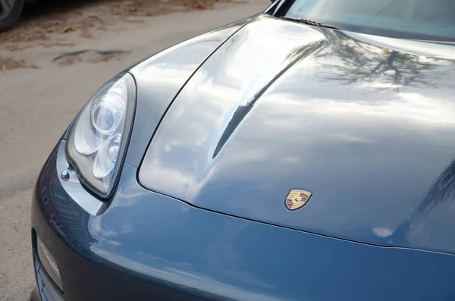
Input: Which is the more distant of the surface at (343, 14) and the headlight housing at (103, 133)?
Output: The surface at (343, 14).
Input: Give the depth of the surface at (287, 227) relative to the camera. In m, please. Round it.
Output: 2.4 metres.
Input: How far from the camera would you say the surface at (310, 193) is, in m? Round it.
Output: 2.5 metres.
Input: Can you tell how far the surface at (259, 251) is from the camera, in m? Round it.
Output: 2.4 metres.
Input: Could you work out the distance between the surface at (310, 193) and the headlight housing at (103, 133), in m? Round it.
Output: 0.7 metres.
